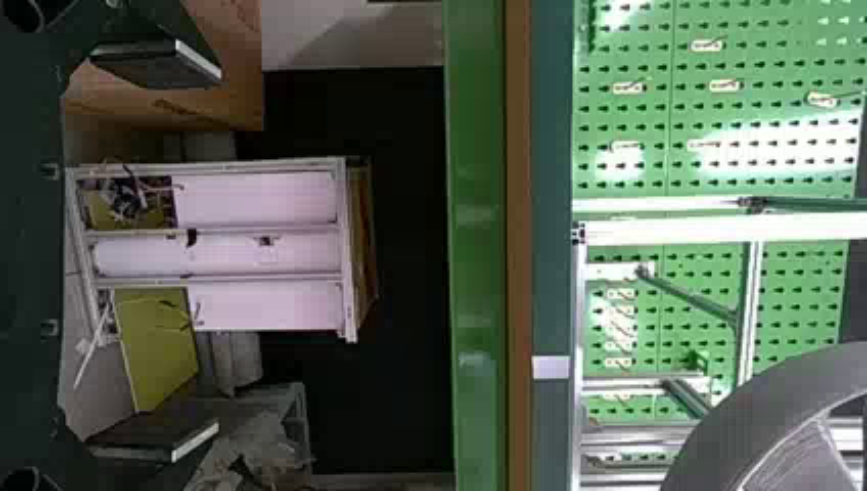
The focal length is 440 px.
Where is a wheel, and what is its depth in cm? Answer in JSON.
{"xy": [755, 430], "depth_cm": 25.3}
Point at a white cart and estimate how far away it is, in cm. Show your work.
Pixel: (254, 254)
Edges: (221, 164), (221, 330)
Size in the image = 330 - 164 = 166 px
True size ≈ 33.1 cm
Distance from the camera = focal length * true size / size in the image = 440 * 33.1 / 166 = 87.7 cm
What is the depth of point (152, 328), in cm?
99.5
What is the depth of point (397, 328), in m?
1.289
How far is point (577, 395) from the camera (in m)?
0.388
